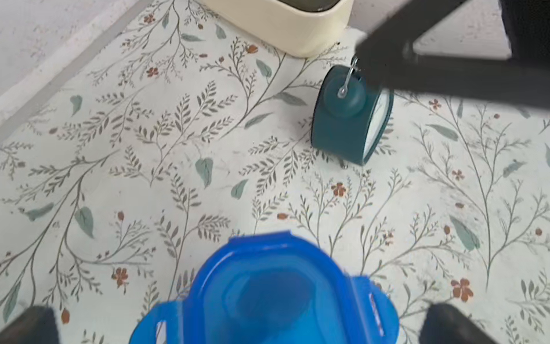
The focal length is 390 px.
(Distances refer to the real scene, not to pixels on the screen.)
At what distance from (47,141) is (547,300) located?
486 millimetres

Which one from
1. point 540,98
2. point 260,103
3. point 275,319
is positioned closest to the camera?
point 540,98

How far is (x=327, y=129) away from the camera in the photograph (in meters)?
0.37

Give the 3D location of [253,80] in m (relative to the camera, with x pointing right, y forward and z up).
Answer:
(-0.028, 0.447, 0.102)

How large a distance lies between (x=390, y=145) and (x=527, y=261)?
15.0 centimetres

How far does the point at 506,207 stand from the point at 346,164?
158mm

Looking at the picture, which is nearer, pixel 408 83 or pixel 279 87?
pixel 408 83

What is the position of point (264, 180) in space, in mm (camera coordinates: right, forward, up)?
(-12, 389, -6)

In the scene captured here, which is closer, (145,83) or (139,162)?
(139,162)

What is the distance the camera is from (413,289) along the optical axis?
35.7cm

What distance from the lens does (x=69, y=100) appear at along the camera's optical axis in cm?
41.8

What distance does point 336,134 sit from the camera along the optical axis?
0.37m

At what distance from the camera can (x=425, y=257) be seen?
14.60 inches

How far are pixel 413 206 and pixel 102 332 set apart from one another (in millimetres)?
290

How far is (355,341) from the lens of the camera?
19.3 centimetres

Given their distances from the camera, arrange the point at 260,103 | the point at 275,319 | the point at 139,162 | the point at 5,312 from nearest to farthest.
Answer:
the point at 275,319 → the point at 5,312 → the point at 139,162 → the point at 260,103

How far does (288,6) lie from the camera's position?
43.1cm

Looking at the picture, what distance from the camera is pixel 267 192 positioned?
38.4 centimetres

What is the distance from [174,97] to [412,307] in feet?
0.98

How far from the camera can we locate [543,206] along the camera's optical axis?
41.2 cm

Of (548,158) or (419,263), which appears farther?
(548,158)

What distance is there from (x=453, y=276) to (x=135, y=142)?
32.1 centimetres

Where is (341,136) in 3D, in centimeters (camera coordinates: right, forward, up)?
(6.1, 37.0, 3.3)
